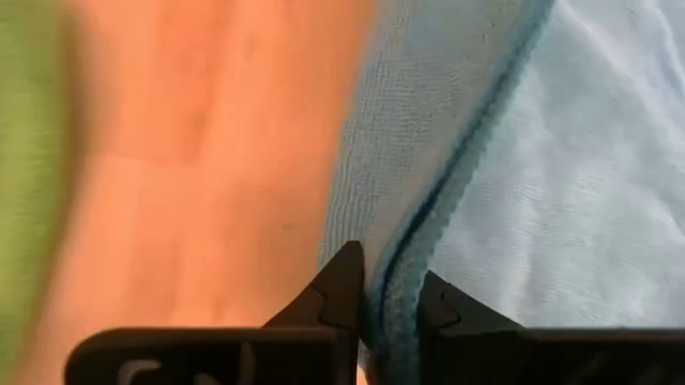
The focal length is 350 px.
Given point (x=133, y=165) and point (x=319, y=285), return the one closer to the camera. -> point (x=319, y=285)
Give me the depth of point (x=511, y=228). Roughly is fine. -> about 137 mm
From the camera's point of view, is point (x=29, y=49) or point (x=499, y=55) farther away? -> point (x=499, y=55)
I want to know how far point (x=29, y=49) is from point (x=511, y=228). Roughly is fine. -> about 165 mm
